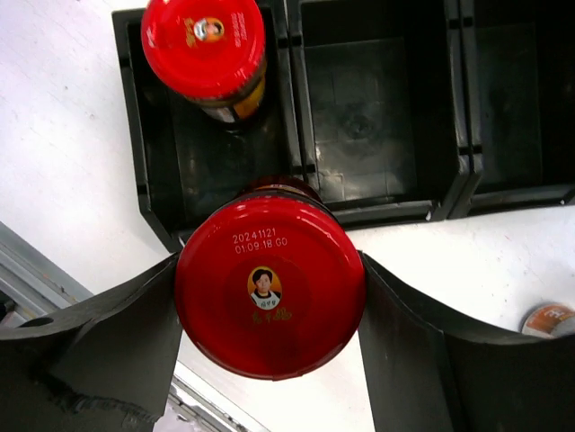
Of the two, pixel 159,398 and pixel 91,220, which is closest to the camera?
pixel 159,398

depth of pixel 172,250 relative to pixel 311,177, how much more
In centimeters, please.
~4.7 centimeters

Check: pixel 112,110 nearer than 20 centimeters to camera? Reply YES or NO.
NO

which is deeper pixel 329,198 or pixel 259,298
pixel 329,198

how far is it pixel 112,110 to pixel 172,250
In centimeters, please.
~14.4 centimeters

